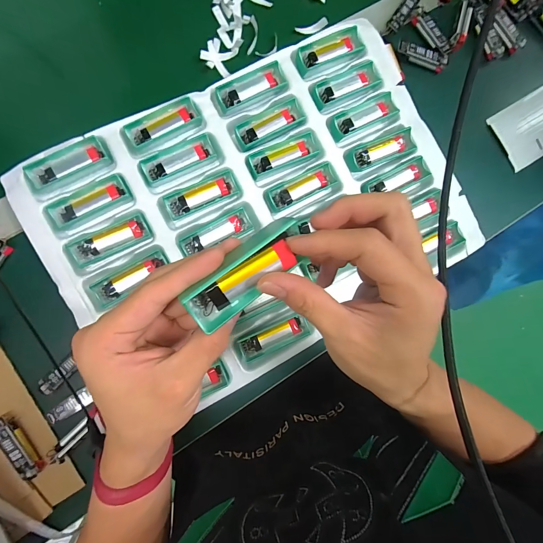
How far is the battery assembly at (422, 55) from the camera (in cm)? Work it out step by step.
Endpoints: (397, 45), (446, 65)
Real size ≈ 6.7 cm
Apparent size = √((446 - 397)² + (65 - 45)²) = 53 px
Focal length ≈ 300 px
Depth = focal length · real size / apparent size = 300 · 6.7 / 53 = 37.9 cm
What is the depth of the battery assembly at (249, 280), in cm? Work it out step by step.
Endpoints: (198, 308), (290, 250)
Real size ≈ 6.2 cm
Apparent size = √((290 - 198)² + (308 - 250)²) = 109 px
Depth = focal length · real size / apparent size = 300 · 6.2 / 109 = 17.1 cm
